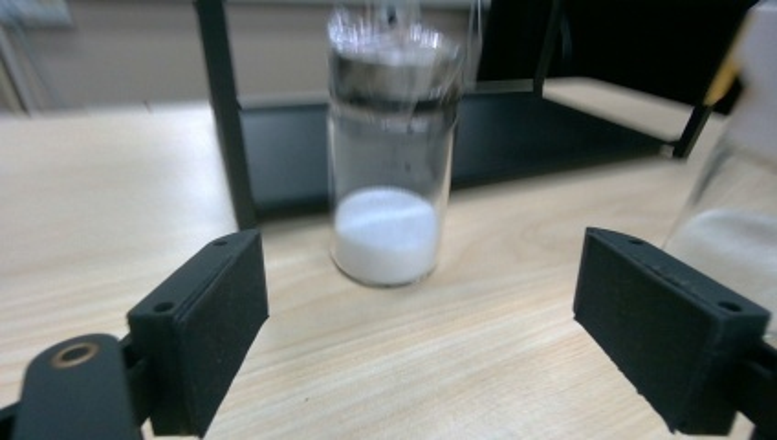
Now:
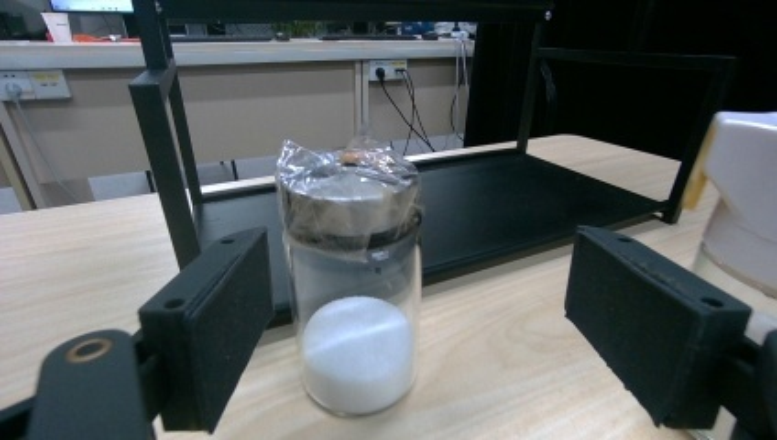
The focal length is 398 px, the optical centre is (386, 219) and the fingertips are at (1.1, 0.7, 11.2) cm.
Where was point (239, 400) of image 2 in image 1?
[274, 271]
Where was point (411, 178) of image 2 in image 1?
[452, 52]
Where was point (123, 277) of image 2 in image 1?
[152, 177]
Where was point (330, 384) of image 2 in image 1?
[361, 255]
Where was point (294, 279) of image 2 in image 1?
[333, 162]
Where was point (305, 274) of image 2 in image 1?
[346, 147]
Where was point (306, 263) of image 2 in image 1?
[350, 135]
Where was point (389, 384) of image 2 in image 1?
[415, 260]
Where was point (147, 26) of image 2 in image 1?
out of view
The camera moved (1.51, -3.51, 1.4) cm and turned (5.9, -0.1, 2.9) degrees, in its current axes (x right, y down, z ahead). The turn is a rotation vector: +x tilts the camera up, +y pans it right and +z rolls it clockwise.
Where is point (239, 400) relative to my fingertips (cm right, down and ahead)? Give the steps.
In image 1: (274, 271)
Lens distortion: small
Corrected for the turn = (274, 271) rotated by (-5.9, 0.1, -2.9) degrees = (276, 319)
Disparity in y = 319 - 400 = -81 px
Pixels from centre = 319 - 219 = 100 px
Depth = (focal length × move down - pixels from centre × move ahead) / disparity = (398 × (-3.51) - 100 × 1.4) / (-81) = (-1396.98 - 140) / (-81) = -1536.98 / (-81) = 19.0 cm
Right of the camera = (x - centre x) × depth / focal length = (239 - 386) × 19.0 / 398 = -7.0 cm
Down from the camera = (y - centre y) × depth / focal length = (400 - 219) × 19.0 / 398 = 8.6 cm
From the fingertips = (right, down, depth) - fingertips = (-7.0, 8.6, 19.0) - (1.1, 0.7, 11.2) = (-8.1, 7.9, 7.8) cm
Is that point where the fingertips would close? no
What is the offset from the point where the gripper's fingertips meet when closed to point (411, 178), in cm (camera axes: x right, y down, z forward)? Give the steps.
In image 1: (452, 52)
Lens distortion: small
Corrected for the turn = (452, 52) rotated by (-5.9, 0.1, -2.9) degrees = (443, 95)
Disparity in y = 95 - 178 = -83 px
Pixels from centre = 95 - 219 = -124 px
Depth = (focal length × move down - pixels from centre × move ahead) / disparity = (398 × (-3.51) - (-124) × 1.4) / (-83) = (-1396.98 - (-173.6)) / (-83) = -1223.38 / (-83) = 14.7 cm
Right of the camera = (x - centre x) × depth / focal length = (411 - 386) × 14.7 / 398 = 0.9 cm
Down from the camera = (y - centre y) × depth / focal length = (178 - 219) × 14.7 / 398 = -1.5 cm
From the fingertips = (right, down, depth) - fingertips = (0.9, -1.5, 14.7) - (1.1, 0.7, 11.2) = (-0.2, -2.2, 3.5) cm
Is that point where the fingertips would close? no
